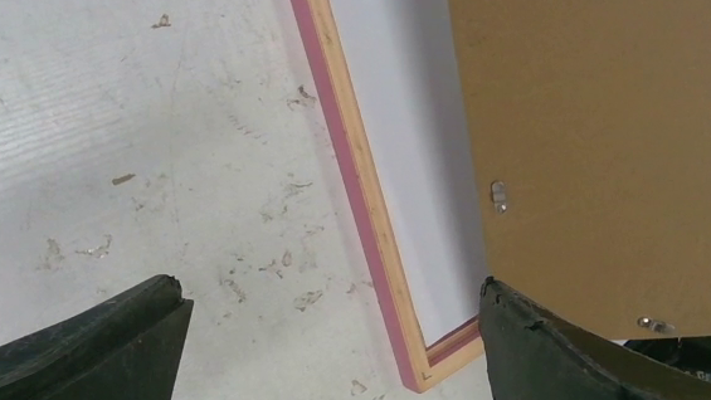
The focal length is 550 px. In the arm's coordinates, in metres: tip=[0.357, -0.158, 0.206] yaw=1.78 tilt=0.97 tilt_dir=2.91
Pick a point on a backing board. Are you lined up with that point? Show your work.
Backing board: at (671, 40)
Going straight down, the gripper lands at: (165, 243)
Offset right in the image ≈ 0.233 m
Offset up in the image ≈ 0.113 m
Image right, in the arm's axes = (cos(yaw), sin(yaw)) = (cos(1.78), sin(1.78)) = (-0.208, 0.978)
Image up, in the arm's axes = (-sin(yaw), cos(yaw)) = (-0.978, -0.208)
Move = offset right × image right + offset up × image up = 0.233 × (-0.208, 0.978) + 0.113 × (-0.978, -0.208) = (-0.159, 0.204) m
Target = tip + move = (0.357, -0.158) + (-0.159, 0.204) = (0.198, 0.046) m
Distance to move = √((-0.159)² + 0.204²) = 0.259 m
Lined up (within 0.02 m)? 0.259 ≥ 0.02, so no
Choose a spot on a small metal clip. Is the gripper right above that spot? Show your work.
Small metal clip: at (497, 185)
Going straight down, the gripper lands at: (165, 243)
Offset right in the image ≈ 0.201 m
Offset up in the image ≈ 0.036 m
Image right, in the arm's axes = (cos(yaw), sin(yaw)) = (cos(1.78), sin(1.78)) = (-0.208, 0.978)
Image up, in the arm's axes = (-sin(yaw), cos(yaw)) = (-0.978, -0.208)
Move = offset right × image right + offset up × image up = 0.201 × (-0.208, 0.978) + 0.036 × (-0.978, -0.208) = (-0.077, 0.189) m
Target = tip + move = (0.357, -0.158) + (-0.077, 0.189) = (0.280, 0.031) m
Distance to move = √((-0.077)² + 0.189²) = 0.204 m
Lined up (within 0.02 m)? 0.204 ≥ 0.02, so no
